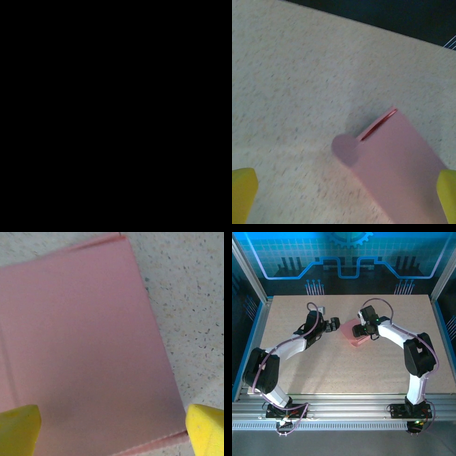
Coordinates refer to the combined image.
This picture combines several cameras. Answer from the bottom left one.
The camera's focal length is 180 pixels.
The remaining forward travel before the fingers are even with the paper box at column 77, row 339 is 4cm.
Along its own axes, the gripper should go toward the paper box at column 77, row 339 by 2cm left and 2cm up.
